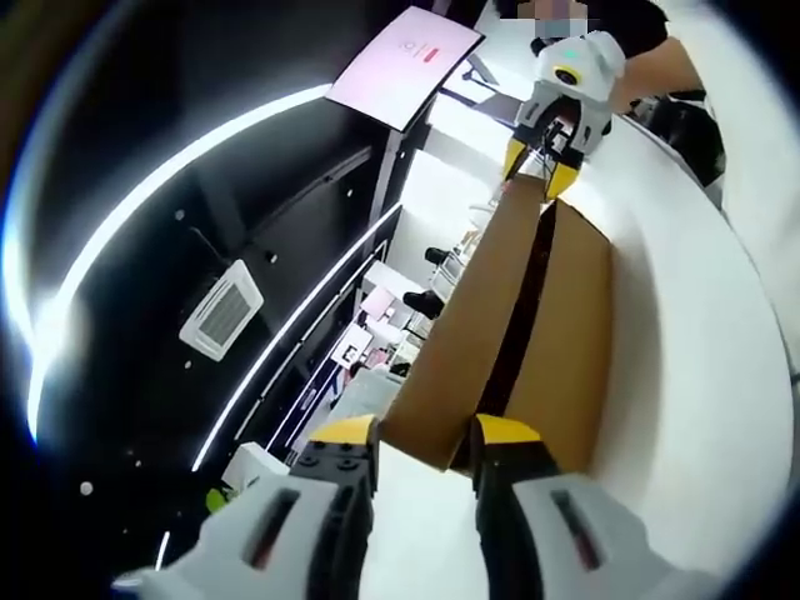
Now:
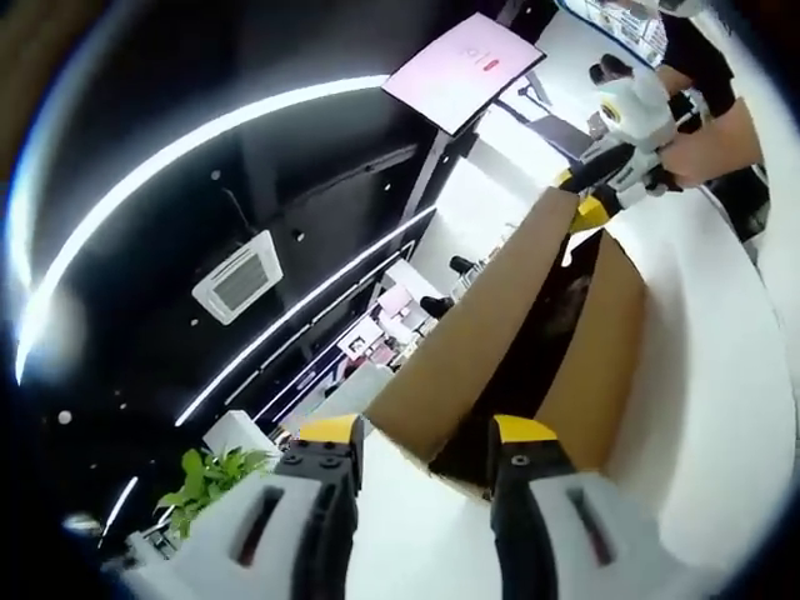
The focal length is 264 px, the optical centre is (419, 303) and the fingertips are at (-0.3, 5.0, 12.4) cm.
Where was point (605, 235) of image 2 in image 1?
[560, 205]
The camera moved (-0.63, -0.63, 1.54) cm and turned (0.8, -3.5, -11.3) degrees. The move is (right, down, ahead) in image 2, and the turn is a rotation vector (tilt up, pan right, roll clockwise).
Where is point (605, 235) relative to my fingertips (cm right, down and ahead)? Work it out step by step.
Same point in image 1: (560, 205)
Lens distortion: too large to triangulate
Depth by eye ≈ 23.3 cm
Right of the camera ≈ 20.6 cm
Down from the camera ≈ -7.6 cm
From the fingertips = (right, down, depth) - fingertips = (20.6, -7.6, 23.3) - (-0.3, 5.0, 12.4) = (20.9, -12.6, 10.9) cm
If I closed now, would that point be between the fingertips? no
